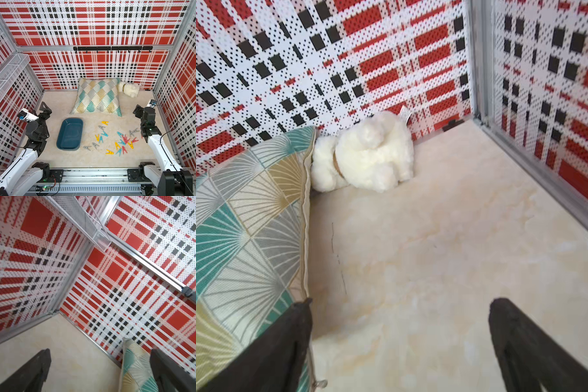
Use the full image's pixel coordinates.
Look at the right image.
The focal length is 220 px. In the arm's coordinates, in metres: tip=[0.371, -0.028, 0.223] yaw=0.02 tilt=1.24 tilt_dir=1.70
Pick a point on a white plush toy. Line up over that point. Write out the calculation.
White plush toy: at (371, 155)
Going straight down, the gripper lands at: (464, 380)
Offset right in the image ~ -0.096 m
Offset up in the image ~ 0.298 m
Image right, in the arm's axes = (cos(yaw), sin(yaw)) = (cos(0.02), sin(0.02)) = (1.000, 0.020)
Image up, in the arm's axes = (-sin(yaw), cos(yaw)) = (-0.020, 1.000)
Move = offset right * image right + offset up * image up = -0.096 * (1.000, 0.020) + 0.298 * (-0.020, 1.000) = (-0.102, 0.296) m
Goal = tip + move = (0.371, -0.028) + (-0.102, 0.296) = (0.269, 0.268) m
Distance to move = sqrt((-0.102)**2 + 0.296**2) = 0.313 m
Lined up to begin with (within 0.02 m)? 0.313 >= 0.02, so no
